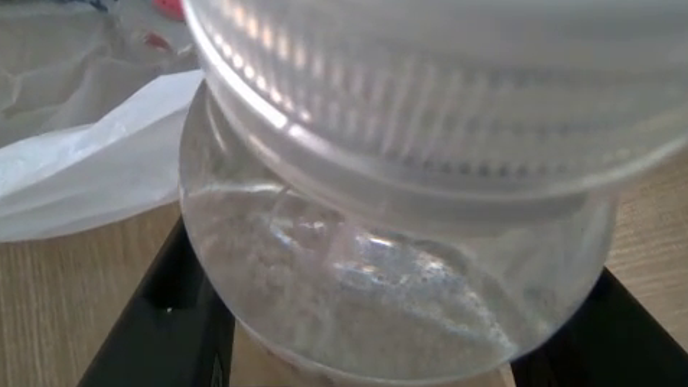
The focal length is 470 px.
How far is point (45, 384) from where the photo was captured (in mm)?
212

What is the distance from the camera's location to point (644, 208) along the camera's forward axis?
0.317 metres

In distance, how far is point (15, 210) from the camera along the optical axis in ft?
0.690

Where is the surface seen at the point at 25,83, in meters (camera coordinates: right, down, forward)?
(-0.172, -0.060, 0.241)

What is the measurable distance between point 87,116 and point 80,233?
69 mm

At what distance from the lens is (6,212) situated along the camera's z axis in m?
0.209

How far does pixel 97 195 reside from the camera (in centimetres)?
23.5

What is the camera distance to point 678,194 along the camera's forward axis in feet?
1.015

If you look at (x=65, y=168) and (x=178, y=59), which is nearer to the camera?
(x=65, y=168)

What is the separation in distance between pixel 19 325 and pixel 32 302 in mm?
12

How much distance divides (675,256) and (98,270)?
34.3 cm

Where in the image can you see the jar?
(403, 217)

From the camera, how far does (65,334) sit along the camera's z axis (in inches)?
8.88

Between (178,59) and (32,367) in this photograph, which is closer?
(32,367)

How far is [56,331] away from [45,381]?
2.3cm

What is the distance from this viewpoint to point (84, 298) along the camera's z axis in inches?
9.35

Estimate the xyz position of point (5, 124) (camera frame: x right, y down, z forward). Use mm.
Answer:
(-186, -38, 244)
